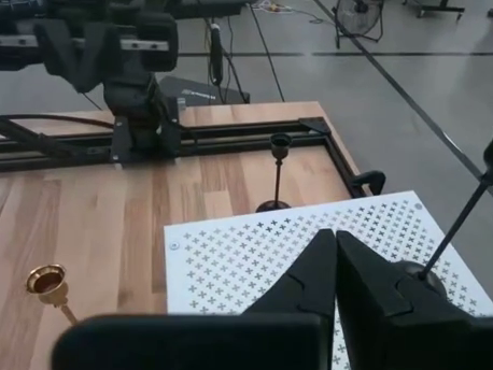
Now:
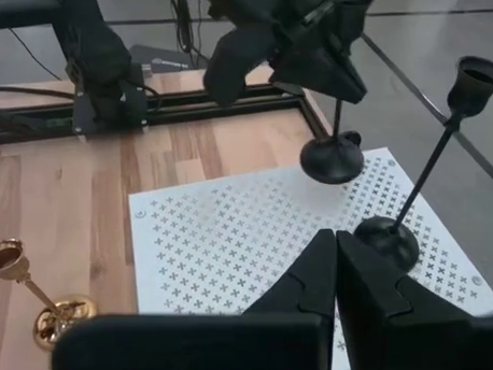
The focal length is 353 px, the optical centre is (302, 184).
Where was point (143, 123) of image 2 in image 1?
[176, 154]
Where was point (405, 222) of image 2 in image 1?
[433, 268]
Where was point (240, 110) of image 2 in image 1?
[268, 145]
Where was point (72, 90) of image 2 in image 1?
[112, 120]
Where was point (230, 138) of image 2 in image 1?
[258, 171]
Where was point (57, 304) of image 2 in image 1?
hidden
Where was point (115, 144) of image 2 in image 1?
[148, 173]
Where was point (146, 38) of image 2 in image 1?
[178, 70]
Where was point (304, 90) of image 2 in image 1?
[330, 128]
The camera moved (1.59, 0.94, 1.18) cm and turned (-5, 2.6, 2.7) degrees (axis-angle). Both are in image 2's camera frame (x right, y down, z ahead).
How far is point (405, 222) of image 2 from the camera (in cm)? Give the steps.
Match in image 1: (433, 268)
Lens distortion: small
Corrected for the turn = (433, 268) rotated by (5, -2.6, -2.7) degrees = (416, 229)
Shift in x = 416 - 405 = 11 px
Pixels from centre = 416 - 302 = 114 px
Depth = (focal length · move right - pixels from centre · move ahead) / shift = (353 · 1.59 - 114 · 1.18) / 11 = (561.27 - 134.52) / 11 = 426.75 / 11 = 38.8 cm
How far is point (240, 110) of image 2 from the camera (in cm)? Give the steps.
Match in image 1: (268, 145)
Lens distortion: small
Corrected for the turn = (268, 145) rotated by (5, -2.6, -2.7) degrees = (249, 115)
Shift in x = 249 - 240 = 9 px, too small to triangulate
Estimated depth ≈ 72.1 cm
